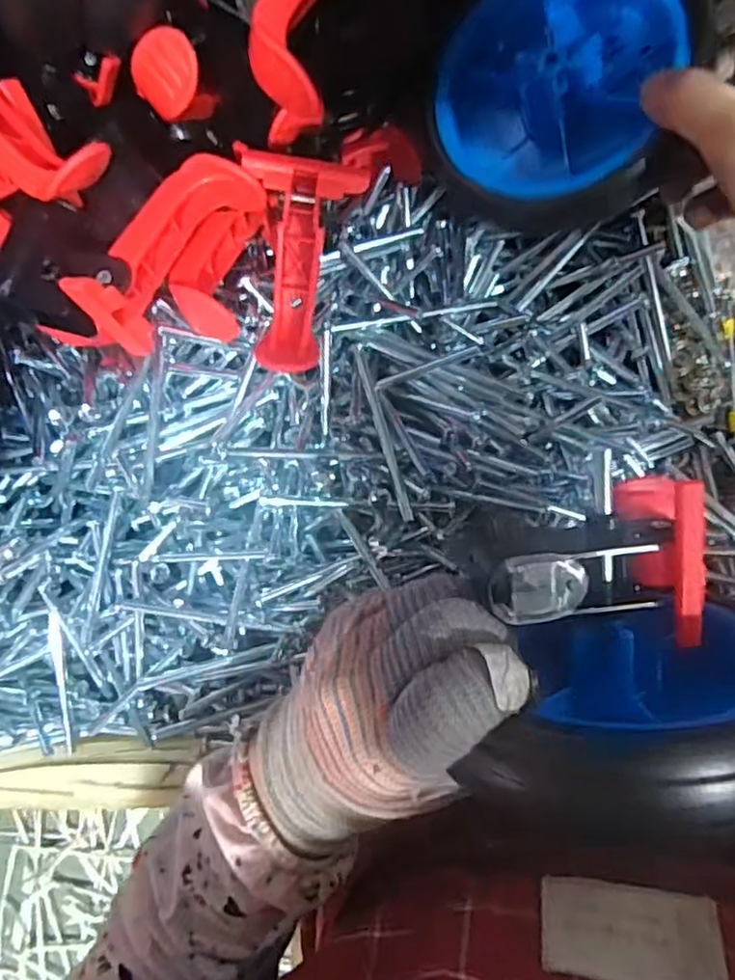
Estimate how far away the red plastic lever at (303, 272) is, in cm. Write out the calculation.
Opposite edges: (306, 158), (268, 371)
Real size ~ 10.1 cm
Apparent size = sqrt((306 - 268)**2 + (371 - 158)**2) = 216 px
Focal length ~ 660 px
Depth = focal length * real size / apparent size = 660 * 10.1 / 216 = 30.9 cm
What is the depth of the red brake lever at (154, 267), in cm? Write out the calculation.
Opposite edges: (233, 161), (71, 346)
Real size ~ 11.4 cm
Apparent size = sqrt((233 - 71)**2 + (346 - 161)**2) = 246 px
Depth = focal length * real size / apparent size = 660 * 11.4 / 246 = 30.6 cm
